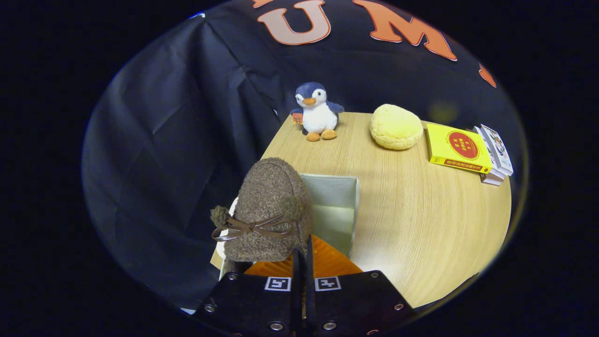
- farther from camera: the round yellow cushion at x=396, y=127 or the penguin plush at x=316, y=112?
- The penguin plush.
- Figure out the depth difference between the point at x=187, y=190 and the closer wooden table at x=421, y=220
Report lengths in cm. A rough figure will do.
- 27 centimetres.
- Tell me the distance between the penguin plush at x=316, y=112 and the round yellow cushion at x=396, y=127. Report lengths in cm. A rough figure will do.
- 25 centimetres.
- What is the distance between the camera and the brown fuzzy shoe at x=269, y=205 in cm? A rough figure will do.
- 13 centimetres.
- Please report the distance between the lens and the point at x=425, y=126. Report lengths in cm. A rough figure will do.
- 43 centimetres.
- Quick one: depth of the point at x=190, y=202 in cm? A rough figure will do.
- 56 centimetres.
